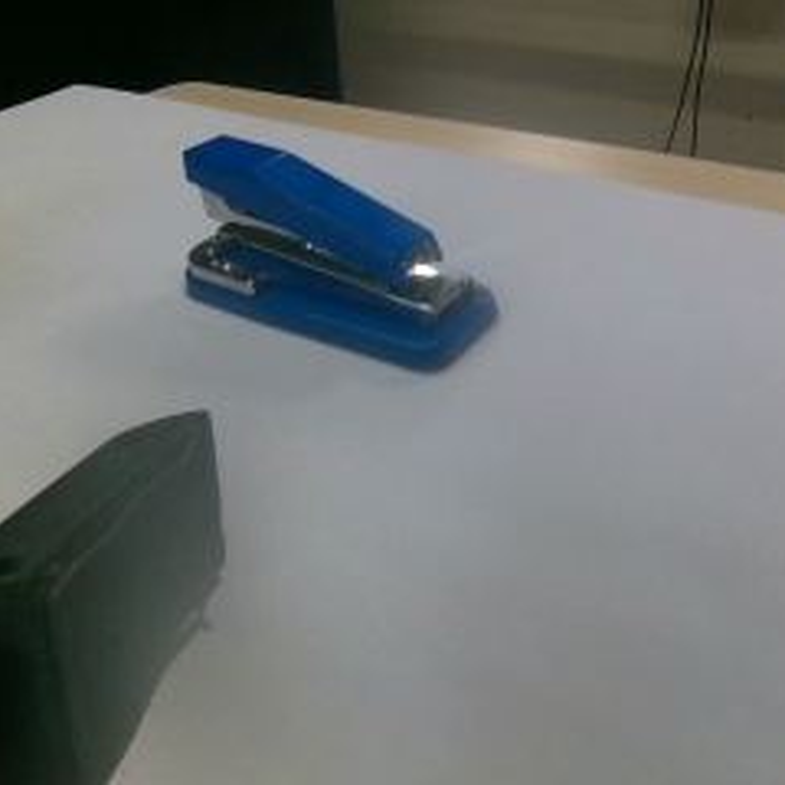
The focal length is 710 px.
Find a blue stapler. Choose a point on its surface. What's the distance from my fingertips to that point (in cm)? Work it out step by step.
Where the fingertips would meet: at (532, 432), depth ≈ 11.2 cm
Blue stapler: at (315, 263), depth ≈ 27.4 cm
Ahead = object depth − fingertip depth = 27.4 − 11.2 = 16.2 cm
Right of the fingertips ≈ -7.1 cm
Down from the fingertips ≈ -5.6 cm
Distance = √(ahead² + right² + down²) = √(16.2² + (-7.1)² + (-5.6)²) = 18.6 cm
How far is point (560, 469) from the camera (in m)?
0.215
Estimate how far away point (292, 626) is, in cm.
17.7
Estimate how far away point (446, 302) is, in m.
0.259
